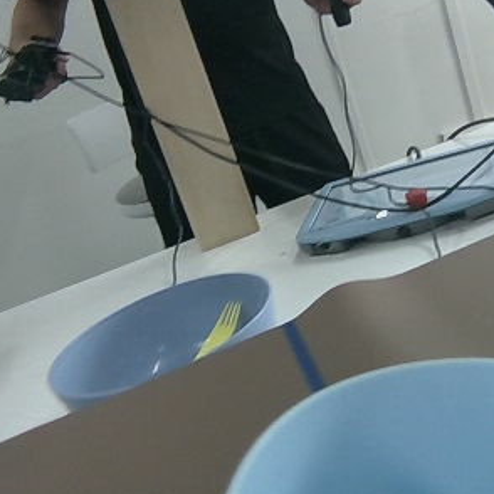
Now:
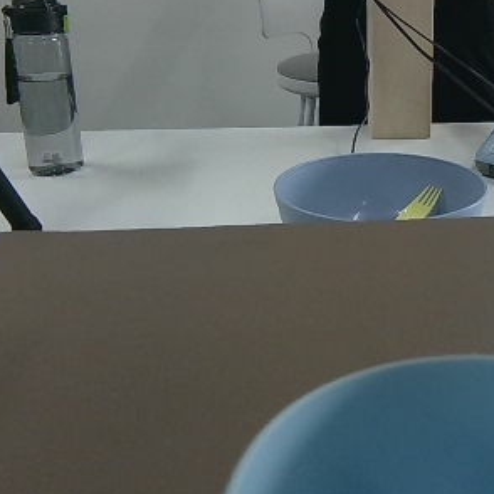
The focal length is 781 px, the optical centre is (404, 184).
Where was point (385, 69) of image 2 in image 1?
[187, 180]
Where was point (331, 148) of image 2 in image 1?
[154, 281]
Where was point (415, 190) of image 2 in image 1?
[216, 313]
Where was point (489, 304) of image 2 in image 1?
[244, 453]
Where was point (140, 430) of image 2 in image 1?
out of view
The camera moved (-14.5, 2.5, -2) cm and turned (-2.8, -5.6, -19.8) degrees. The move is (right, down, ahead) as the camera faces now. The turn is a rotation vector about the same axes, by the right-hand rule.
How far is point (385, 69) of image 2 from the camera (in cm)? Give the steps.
In image 1: (187, 180)
Lens distortion: small
With the camera's turn undone = (187, 180) rotated by (2.8, 5.6, 19.8) degrees = (286, 84)
Disparity in x = 286 − 385 = -99 px
Pixels from centre = 286 − 404 = -118 px
Depth = (focal length × move right − pixels from centre × move ahead) / disparity = (781 × (-14.5) − (-118) × (-2)) / (-99) = (-11324.5 − 236) / (-99) = -11560.5 / (-99) = 116.8 cm
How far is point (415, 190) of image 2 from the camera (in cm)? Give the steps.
In image 1: (216, 313)
Lens distortion: small
With the camera's turn undone = (216, 313) rotated by (2.8, 5.6, 19.8) degrees = (269, 216)
Disparity in x = 269 − 415 = -146 px
Pixels from centre = 269 − 404 = -135 px
Depth = (focal length × move right − pixels from centre × move ahead) / disparity = (781 × (-14.5) − (-135) × (-2)) / (-146) = (-11324.5 − 270) / (-146) = -11594.5 / (-146) = 79.4 cm
